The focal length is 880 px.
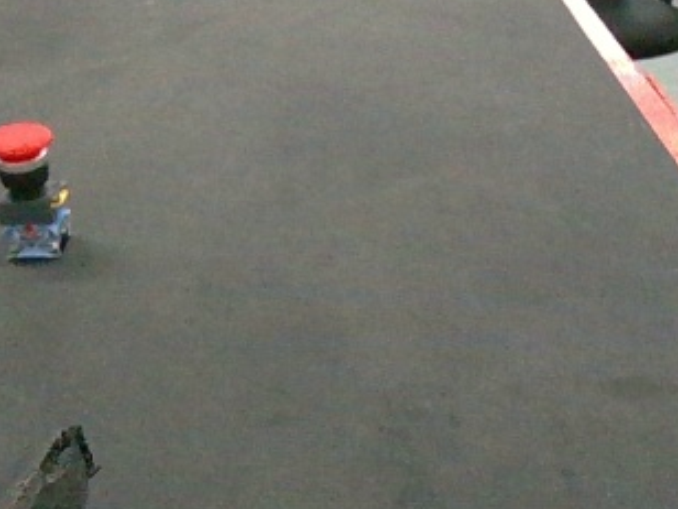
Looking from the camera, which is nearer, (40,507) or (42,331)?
(40,507)

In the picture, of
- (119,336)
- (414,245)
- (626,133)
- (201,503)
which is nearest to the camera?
(201,503)

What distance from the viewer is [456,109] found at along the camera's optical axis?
2.520ft

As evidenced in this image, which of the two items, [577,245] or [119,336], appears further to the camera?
[577,245]

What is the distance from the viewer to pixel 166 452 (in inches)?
15.86

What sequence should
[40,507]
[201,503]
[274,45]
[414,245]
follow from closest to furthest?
[40,507] < [201,503] < [414,245] < [274,45]

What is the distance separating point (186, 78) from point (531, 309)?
1.505 feet

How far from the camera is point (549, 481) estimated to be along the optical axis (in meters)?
0.386

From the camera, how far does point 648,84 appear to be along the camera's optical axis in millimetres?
818

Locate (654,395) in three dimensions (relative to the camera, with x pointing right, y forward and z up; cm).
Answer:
(15.7, 43.7, -7.0)

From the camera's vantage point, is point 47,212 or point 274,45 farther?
point 274,45

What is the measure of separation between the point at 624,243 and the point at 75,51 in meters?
0.586

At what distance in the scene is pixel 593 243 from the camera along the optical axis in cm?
56.7

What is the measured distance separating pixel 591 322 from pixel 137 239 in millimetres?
283

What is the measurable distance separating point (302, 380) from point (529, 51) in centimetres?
56.6

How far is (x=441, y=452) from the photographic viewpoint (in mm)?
402

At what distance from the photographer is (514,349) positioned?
18.49 inches

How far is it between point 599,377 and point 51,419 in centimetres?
26.9

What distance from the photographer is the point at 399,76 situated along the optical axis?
0.839 meters

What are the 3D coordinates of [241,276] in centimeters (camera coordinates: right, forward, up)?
(-5.8, 53.1, -1.3)

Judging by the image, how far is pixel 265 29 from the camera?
0.959 meters

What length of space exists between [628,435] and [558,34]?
24.87 inches

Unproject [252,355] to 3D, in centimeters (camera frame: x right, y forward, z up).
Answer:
(-4.5, 46.3, -5.3)
